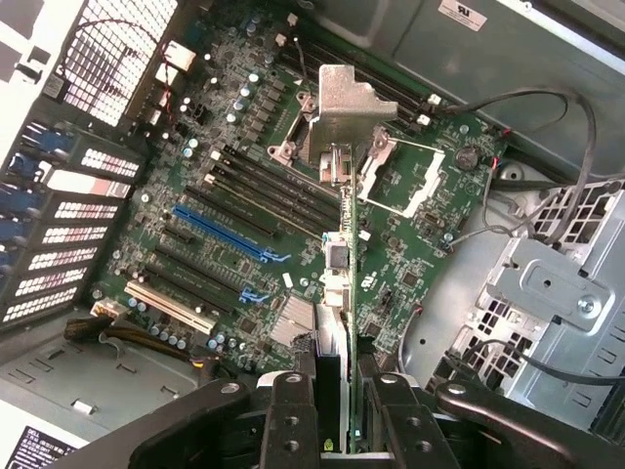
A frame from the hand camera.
The difference in camera distance, the CPU socket at (396,176) minus the drive cage at (557,292), is 7.3 cm.
The depth of the point at (610,328) is 28.7 cm.
In this image, the depth of the point at (73,75) is roughly 23.8 cm.
The camera is separated from the point at (454,56) by 29.0 cm.
In this image, the depth of the point at (205,21) is roughly 34.1 cm.
The point at (138,393) sits 27.9 cm from the camera.
